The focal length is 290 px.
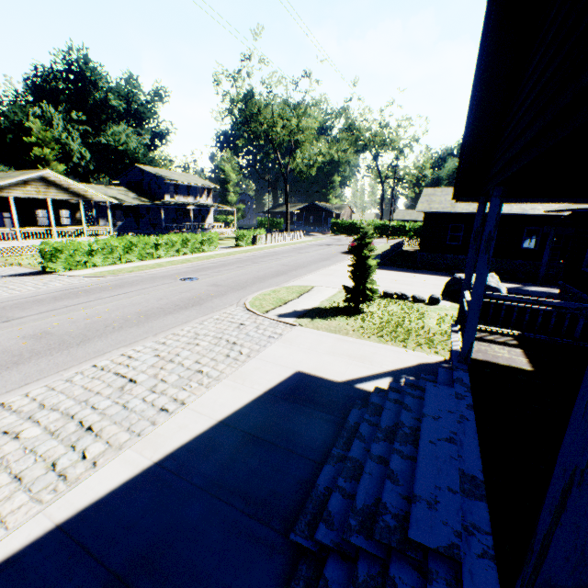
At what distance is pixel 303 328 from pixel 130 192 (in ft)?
140

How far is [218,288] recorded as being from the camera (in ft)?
50.6

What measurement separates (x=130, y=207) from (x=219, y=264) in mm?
24595

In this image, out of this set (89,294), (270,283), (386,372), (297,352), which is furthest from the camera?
(270,283)

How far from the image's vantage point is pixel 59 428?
5.30m

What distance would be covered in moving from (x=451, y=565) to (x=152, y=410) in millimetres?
5392

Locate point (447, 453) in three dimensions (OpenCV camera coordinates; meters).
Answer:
(1.93, 2.00, 3.69)

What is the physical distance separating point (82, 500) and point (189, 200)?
49.3 m

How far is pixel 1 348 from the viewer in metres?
8.25

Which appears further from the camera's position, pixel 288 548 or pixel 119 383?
pixel 119 383

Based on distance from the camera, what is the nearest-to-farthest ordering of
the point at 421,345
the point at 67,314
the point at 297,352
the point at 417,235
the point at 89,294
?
the point at 297,352, the point at 421,345, the point at 67,314, the point at 89,294, the point at 417,235

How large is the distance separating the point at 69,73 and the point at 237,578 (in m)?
70.3

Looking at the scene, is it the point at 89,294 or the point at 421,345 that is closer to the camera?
the point at 421,345

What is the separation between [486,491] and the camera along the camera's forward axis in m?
3.29

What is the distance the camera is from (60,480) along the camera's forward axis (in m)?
4.35

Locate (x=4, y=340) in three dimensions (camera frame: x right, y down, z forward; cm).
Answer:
(-864, 138, 877)

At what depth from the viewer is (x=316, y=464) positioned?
15.8 feet

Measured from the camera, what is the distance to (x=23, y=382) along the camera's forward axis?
22.0 ft

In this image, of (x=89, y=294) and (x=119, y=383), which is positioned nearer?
(x=119, y=383)

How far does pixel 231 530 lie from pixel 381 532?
1983 mm

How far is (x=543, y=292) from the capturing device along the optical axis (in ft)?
55.9

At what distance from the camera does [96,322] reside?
10.3 metres

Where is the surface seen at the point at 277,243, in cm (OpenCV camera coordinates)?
(-227, -682, 3931)
